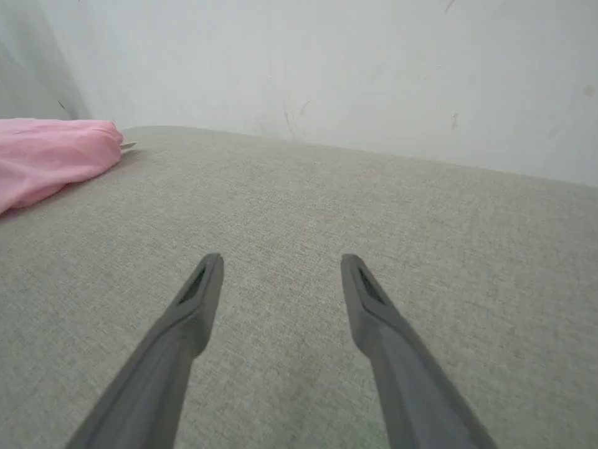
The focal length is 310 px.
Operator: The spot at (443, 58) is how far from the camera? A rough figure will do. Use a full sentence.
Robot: The z-distance from the camera to the spot at (443, 58) is 0.36m.
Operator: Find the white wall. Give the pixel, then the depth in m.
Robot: (386, 81), 0.41m
